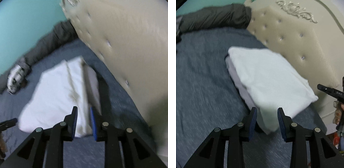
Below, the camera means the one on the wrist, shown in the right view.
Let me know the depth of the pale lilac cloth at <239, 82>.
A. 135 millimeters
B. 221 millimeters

B. 221 millimeters

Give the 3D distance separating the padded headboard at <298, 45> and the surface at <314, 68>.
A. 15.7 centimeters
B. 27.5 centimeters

A. 15.7 centimeters

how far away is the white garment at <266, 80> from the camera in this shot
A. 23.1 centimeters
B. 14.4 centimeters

A. 23.1 centimeters

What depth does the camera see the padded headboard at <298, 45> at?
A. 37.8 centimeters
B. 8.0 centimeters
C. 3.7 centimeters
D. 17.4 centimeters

A. 37.8 centimeters

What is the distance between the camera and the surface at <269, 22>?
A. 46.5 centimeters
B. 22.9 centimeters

A. 46.5 centimeters

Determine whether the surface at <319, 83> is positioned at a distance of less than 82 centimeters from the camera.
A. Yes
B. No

A. Yes

